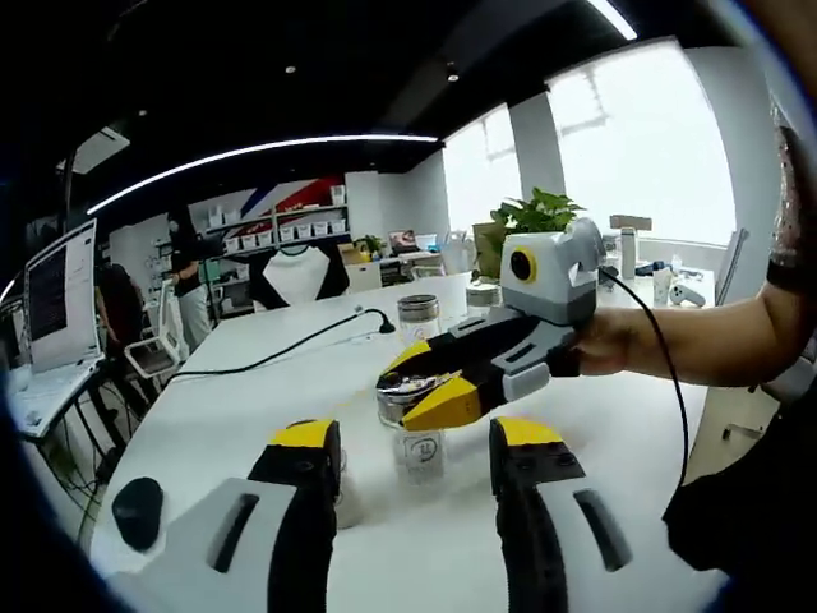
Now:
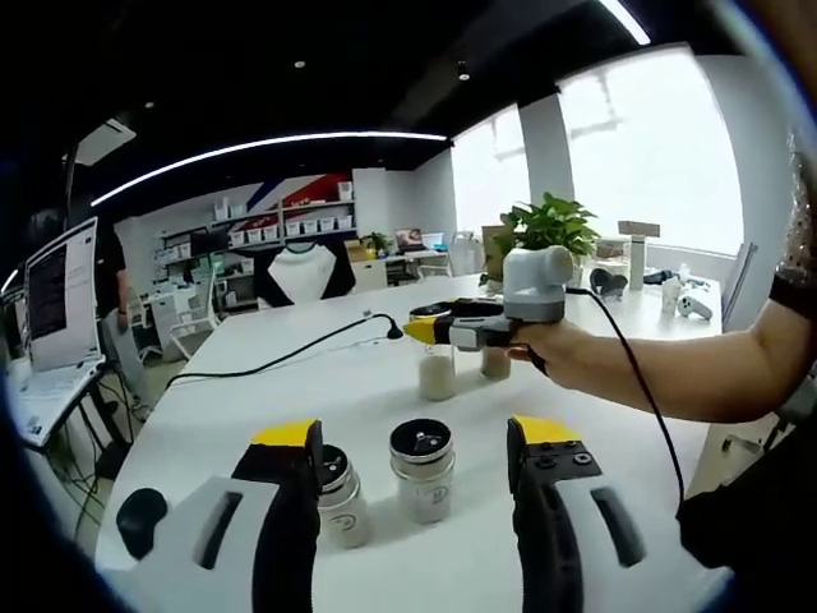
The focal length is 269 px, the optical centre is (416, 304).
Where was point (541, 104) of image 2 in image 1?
[531, 102]
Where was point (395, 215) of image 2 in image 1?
[388, 217]
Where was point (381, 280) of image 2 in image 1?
[375, 282]
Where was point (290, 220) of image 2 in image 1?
[284, 225]
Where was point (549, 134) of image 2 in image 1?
[539, 132]
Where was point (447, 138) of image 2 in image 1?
[438, 139]
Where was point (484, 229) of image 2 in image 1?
[475, 227]
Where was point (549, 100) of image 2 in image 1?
[538, 98]
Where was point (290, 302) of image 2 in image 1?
[285, 304]
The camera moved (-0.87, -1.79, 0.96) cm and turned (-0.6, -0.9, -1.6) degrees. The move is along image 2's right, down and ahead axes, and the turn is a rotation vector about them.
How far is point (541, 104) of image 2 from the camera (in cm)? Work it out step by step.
In image 1: (531, 102)
Lens distortion: too large to triangulate
Estimated depth ≈ 213.5 cm
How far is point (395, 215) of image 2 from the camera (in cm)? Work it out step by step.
In image 1: (388, 217)
Lens distortion: small
With the camera's turn undone = (388, 217) rotated by (0.6, 0.9, 1.6) degrees = (395, 213)
Shift in y = 213 - 215 = -2 px, too small to triangulate
Estimated depth ≈ 529.9 cm
